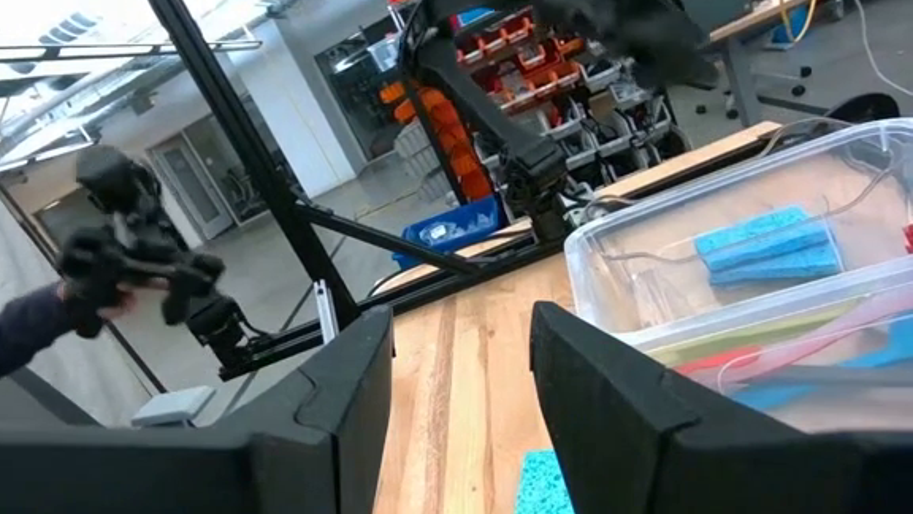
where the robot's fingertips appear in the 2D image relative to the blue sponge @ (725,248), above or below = Below.
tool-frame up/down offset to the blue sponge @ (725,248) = Down by 10.9 cm.
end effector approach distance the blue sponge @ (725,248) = 31.2 cm.
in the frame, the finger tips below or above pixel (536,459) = Above.
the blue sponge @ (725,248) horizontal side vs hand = Right.
